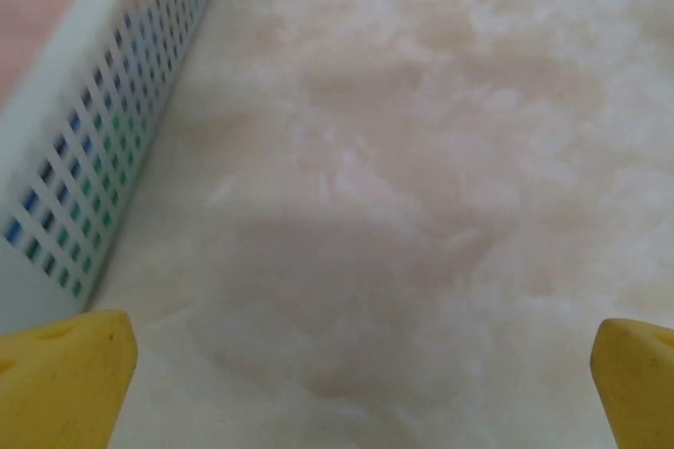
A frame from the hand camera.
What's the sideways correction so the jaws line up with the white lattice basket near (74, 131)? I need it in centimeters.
For the white lattice basket near (74, 131): 10.1 cm to the left.

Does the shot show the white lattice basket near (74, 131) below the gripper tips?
No.

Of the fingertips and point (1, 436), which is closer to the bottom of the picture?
Point (1, 436) is nearer the bottom of the picture than the fingertips.

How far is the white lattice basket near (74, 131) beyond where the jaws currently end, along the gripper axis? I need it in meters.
0.079 m forward.

